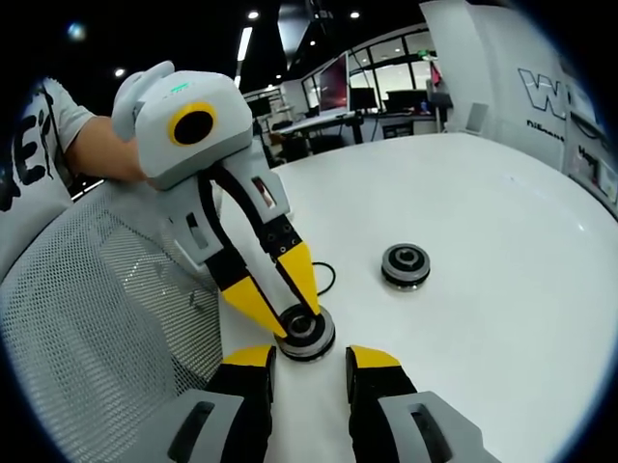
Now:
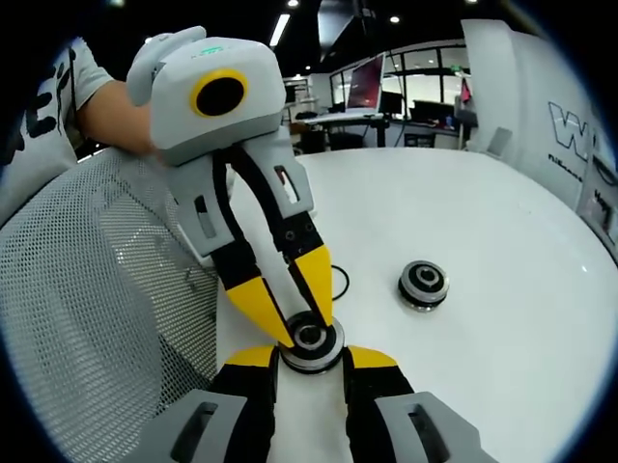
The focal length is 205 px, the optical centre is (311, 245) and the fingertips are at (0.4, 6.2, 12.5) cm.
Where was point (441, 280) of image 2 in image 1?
[421, 258]
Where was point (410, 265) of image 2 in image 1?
[390, 249]
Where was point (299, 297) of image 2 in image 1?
[290, 293]
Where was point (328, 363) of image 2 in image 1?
[320, 348]
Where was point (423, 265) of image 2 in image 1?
[402, 248]
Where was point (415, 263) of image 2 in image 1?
[394, 247]
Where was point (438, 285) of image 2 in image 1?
[419, 263]
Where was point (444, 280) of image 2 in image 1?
[425, 257]
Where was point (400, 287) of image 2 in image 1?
[383, 271]
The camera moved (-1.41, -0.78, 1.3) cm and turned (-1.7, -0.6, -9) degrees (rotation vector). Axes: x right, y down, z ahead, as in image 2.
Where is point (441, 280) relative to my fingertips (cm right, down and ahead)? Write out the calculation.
Same point in image 1: (421, 258)
Lens distortion: too large to triangulate
Estimated depth ≈ 13.6 cm
Right of the camera ≈ 10.3 cm
Down from the camera ≈ 2.7 cm
Offset = (right, down, depth) - fingertips = (10.3, 2.7, 13.6) - (0.4, 6.2, 12.5) = (9.9, -3.5, 1.1) cm
If I closed now, would that point be between the fingertips? no
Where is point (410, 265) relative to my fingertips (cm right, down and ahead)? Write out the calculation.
Same point in image 1: (390, 249)
Lens distortion: too large to triangulate
Estimated depth ≈ 15.4 cm
Right of the camera ≈ 8.2 cm
Down from the camera ≈ 1.7 cm
Offset = (right, down, depth) - fingertips = (8.2, 1.7, 15.4) - (0.4, 6.2, 12.5) = (7.8, -4.5, 2.9) cm
If I closed now, would that point be between the fingertips? no
